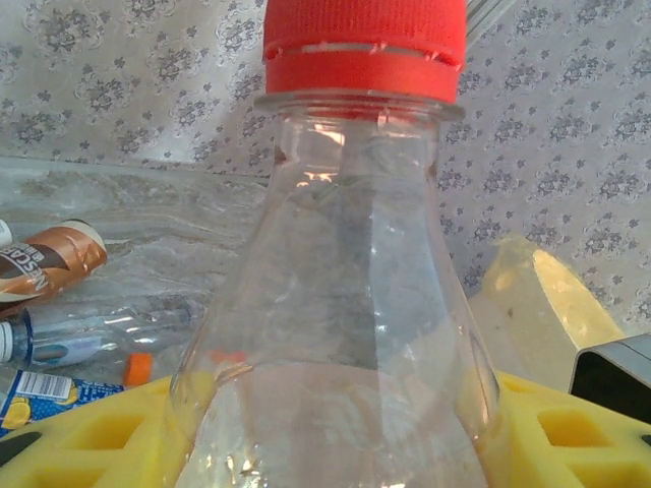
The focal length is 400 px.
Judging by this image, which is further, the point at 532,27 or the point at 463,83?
the point at 463,83

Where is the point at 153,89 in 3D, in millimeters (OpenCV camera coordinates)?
(-221, -192, 493)

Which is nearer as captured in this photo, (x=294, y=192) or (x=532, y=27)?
(x=294, y=192)

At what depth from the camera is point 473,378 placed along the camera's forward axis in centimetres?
6.7

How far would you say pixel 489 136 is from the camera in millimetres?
694

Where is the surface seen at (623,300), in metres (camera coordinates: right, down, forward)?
(0.442, 0.084, 0.596)

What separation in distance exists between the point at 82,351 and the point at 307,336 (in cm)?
40.0

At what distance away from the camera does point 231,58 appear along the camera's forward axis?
20.19 inches

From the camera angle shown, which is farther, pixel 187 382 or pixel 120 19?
pixel 120 19

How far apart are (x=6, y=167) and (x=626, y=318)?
845mm

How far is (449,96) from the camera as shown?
6.8 centimetres

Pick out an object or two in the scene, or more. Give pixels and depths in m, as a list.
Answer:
- brown-labelled bottle [46,267]: 0.347 m
- red cap [363,46]: 0.063 m

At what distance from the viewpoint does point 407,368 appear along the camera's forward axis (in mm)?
64

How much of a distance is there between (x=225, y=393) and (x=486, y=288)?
516 millimetres

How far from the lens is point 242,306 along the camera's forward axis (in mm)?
70

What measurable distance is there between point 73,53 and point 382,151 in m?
0.47

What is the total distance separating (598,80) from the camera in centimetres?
59.1

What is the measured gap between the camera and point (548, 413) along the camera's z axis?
2.73 inches
